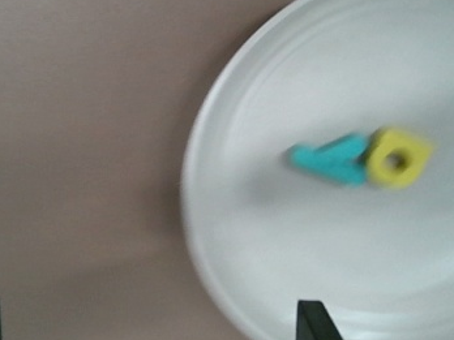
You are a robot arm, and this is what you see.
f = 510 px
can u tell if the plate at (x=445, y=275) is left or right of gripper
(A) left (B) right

B

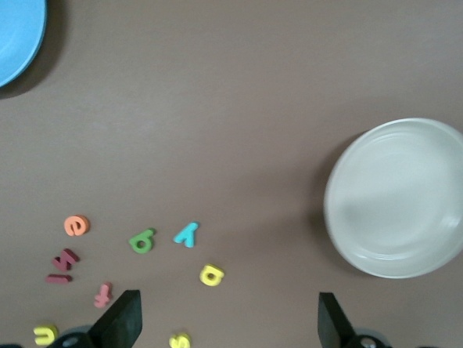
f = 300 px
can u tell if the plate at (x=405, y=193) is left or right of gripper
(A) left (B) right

B

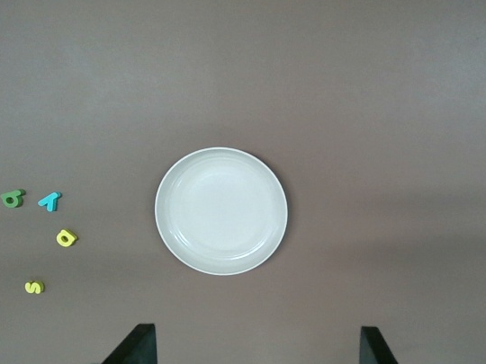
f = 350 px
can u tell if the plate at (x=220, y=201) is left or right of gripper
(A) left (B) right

A

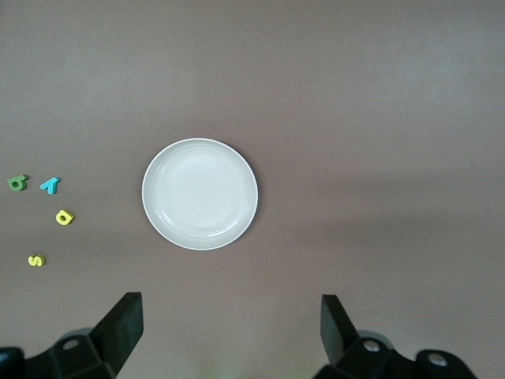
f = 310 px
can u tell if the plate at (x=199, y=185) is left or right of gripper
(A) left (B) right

A

